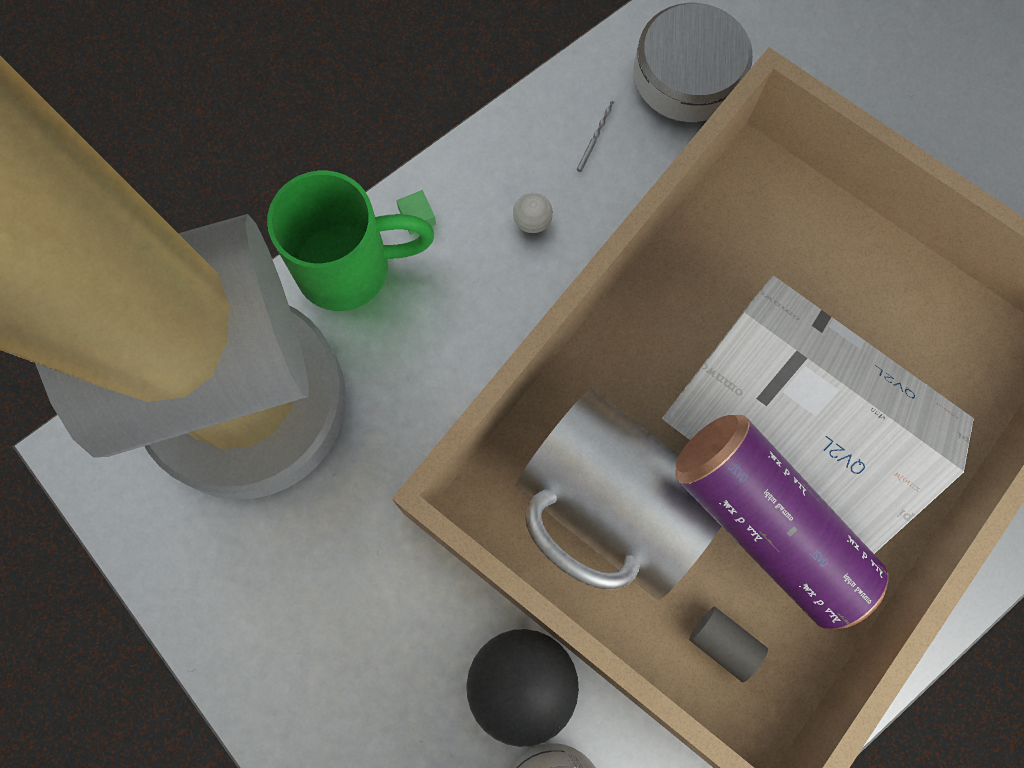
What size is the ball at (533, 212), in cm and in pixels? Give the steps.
Actual span ≈ 2.7 cm
Edges: (533, 193), (533, 232)
Apparent span = 232 − 193 = 39 px
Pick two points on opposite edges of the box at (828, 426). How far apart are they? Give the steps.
Actual span ≈ 15.1 cm
Edges: (716, 347), (931, 500)
Apparent span = √((931 − 716)² + (500 − 347)²) = 264 px
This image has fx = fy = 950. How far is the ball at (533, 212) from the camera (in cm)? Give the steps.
Depth = focal length × actual span ÷ apparent span = 950 × 2.7 ÷ 39 = 65.8 cm
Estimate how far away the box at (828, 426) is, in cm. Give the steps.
Depth = focal length × actual span ÷ apparent span = 950 × 15.1 ÷ 264 = 54.3 cm
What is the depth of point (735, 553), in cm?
63.9
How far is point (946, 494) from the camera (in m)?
0.651
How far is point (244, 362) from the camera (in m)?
0.481
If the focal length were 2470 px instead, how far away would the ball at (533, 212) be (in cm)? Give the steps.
Depth = focal length × actual span ÷ apparent span = 2470 × 2.7 ÷ 39 = 171.0 cm
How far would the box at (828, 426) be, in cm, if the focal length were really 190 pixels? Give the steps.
Depth = focal length × actual span ÷ apparent span = 190 × 15.1 ÷ 264 = 10.9 cm
